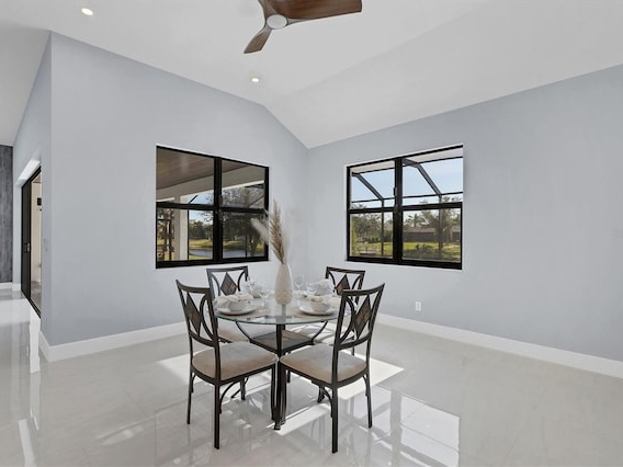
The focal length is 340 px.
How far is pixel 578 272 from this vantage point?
3.35 metres

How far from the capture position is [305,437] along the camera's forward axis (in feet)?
6.99

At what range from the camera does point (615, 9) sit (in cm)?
274

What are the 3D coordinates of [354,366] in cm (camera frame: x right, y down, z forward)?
(28, 86, 221)

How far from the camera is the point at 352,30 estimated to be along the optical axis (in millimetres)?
3249

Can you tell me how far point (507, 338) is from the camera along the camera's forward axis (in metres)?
3.74

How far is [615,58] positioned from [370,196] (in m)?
2.93

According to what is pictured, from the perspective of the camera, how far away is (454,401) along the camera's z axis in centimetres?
263

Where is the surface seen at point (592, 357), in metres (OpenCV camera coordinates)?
(2.63, 1.16, 3.26)

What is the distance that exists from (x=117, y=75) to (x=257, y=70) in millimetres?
1549

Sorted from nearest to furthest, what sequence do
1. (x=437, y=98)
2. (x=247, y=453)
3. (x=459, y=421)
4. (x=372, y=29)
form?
(x=247, y=453) → (x=459, y=421) → (x=372, y=29) → (x=437, y=98)

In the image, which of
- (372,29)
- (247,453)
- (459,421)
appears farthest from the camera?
(372,29)

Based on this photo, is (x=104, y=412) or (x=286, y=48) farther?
(x=286, y=48)

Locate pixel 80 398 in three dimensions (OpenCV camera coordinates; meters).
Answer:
(-1.77, 1.27, 2.56)

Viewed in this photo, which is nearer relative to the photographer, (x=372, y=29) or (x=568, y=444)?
(x=568, y=444)

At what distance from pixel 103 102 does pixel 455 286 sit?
14.8 feet

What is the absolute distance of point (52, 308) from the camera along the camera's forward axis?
3.30m

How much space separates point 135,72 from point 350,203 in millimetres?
3348

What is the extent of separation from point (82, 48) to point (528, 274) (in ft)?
17.1

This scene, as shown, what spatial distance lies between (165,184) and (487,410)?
4022 millimetres

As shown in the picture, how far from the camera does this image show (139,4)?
288 cm

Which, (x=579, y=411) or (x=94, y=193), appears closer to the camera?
(x=579, y=411)

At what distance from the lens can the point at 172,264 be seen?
4246 mm
